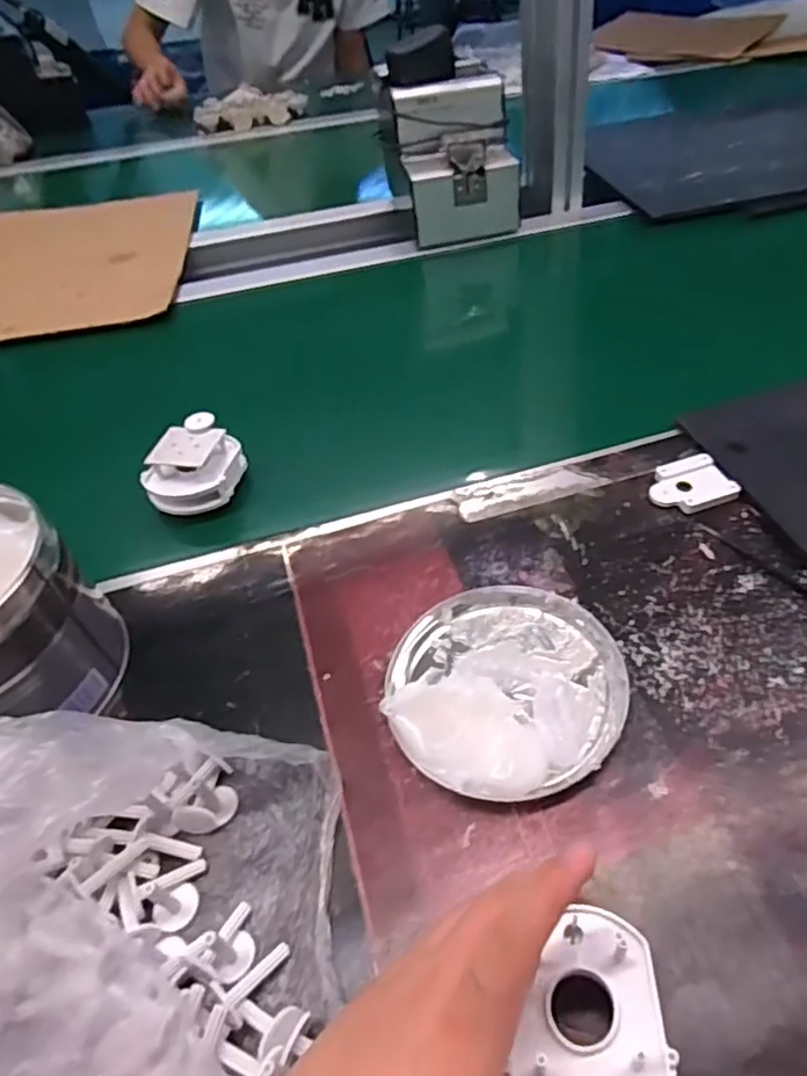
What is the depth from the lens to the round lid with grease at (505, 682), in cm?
37.2
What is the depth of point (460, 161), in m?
0.729
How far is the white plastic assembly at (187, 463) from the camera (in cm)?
49.2
